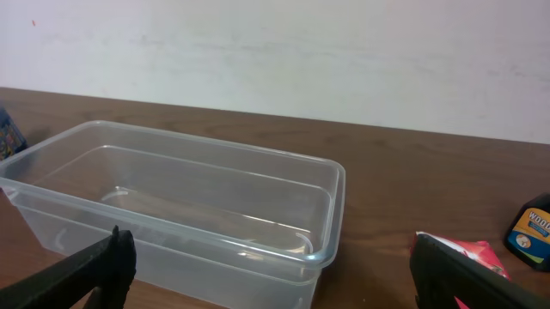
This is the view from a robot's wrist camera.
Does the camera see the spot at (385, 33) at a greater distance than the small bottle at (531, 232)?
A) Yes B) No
A) Yes
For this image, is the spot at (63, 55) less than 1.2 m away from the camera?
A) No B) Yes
B) Yes
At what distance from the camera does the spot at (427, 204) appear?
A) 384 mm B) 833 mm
A) 384 mm
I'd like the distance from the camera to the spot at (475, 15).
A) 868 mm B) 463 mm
B) 463 mm
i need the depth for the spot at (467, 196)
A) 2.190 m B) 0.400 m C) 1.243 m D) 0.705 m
B) 0.400 m
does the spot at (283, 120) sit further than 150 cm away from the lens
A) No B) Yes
A) No
